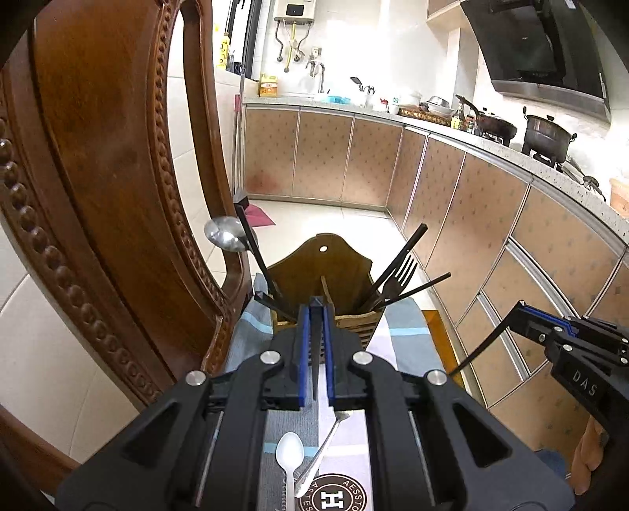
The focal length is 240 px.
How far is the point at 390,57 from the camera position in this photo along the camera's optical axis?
4.368 feet

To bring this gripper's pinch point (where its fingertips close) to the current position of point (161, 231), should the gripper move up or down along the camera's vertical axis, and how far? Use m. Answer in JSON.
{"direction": "up", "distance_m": 0.052}

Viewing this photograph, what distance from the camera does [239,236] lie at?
0.863 feet

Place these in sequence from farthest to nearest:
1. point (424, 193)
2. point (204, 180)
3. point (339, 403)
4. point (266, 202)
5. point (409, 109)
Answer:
1. point (266, 202)
2. point (409, 109)
3. point (424, 193)
4. point (204, 180)
5. point (339, 403)

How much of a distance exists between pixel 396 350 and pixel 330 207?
1.54m

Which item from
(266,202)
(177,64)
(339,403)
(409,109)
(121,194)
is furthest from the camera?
(266,202)

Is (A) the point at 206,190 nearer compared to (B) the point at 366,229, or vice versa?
(A) the point at 206,190

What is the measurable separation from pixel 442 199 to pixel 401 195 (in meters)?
0.51

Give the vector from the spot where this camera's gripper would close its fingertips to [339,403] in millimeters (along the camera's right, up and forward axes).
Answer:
(8, -11, -68)

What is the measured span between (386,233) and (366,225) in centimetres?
15.2

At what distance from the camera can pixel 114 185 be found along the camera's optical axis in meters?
0.12

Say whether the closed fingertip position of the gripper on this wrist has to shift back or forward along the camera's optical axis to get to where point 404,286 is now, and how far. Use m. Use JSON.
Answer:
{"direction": "forward", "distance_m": 0.131}

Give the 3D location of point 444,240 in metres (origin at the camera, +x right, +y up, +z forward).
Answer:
(0.611, 0.047, 1.026)

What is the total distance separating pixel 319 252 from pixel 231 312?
14.9 cm

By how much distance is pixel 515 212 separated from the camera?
57.8 cm

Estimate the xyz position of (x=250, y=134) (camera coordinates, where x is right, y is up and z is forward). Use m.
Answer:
(-0.455, 0.815, 1.524)

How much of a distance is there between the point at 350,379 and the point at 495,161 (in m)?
0.95

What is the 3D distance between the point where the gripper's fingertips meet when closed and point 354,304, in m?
0.23

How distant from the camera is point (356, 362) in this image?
0.07 metres

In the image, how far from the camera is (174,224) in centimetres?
20.0

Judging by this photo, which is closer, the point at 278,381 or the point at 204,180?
the point at 278,381

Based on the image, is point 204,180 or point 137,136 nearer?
point 137,136

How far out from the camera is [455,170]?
3.055 feet

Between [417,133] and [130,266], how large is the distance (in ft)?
5.13

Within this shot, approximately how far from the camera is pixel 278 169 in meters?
1.68

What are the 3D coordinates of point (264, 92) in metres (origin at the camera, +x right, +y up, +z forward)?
(-0.423, 1.327, 1.697)

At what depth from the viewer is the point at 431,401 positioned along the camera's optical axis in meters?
0.05
